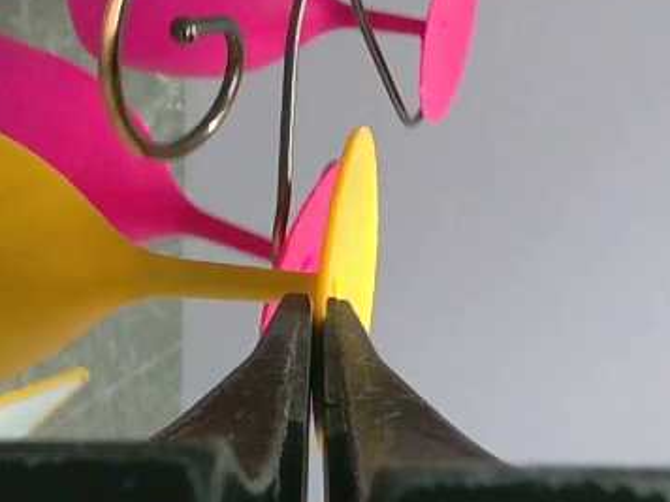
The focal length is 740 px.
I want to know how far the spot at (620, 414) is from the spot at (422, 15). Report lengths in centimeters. 44.3cm
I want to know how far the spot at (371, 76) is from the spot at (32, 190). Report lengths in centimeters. 56.2cm
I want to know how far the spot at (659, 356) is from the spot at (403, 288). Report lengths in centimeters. 25.9cm
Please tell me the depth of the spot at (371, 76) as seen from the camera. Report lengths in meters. 0.701m
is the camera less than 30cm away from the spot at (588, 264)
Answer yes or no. no
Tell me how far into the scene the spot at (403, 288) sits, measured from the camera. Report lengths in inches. 31.2in
